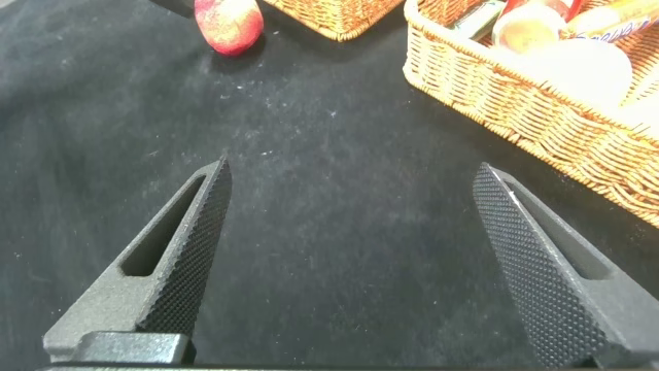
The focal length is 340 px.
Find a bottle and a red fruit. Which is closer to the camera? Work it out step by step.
Bottle: at (529, 25), depth ~ 26.4 cm
Red fruit: at (230, 19), depth ~ 34.8 cm
Depths: 26.4 < 34.8
Closer to the camera: bottle
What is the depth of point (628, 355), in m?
0.063
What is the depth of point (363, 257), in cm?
24.7
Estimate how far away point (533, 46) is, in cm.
27.3
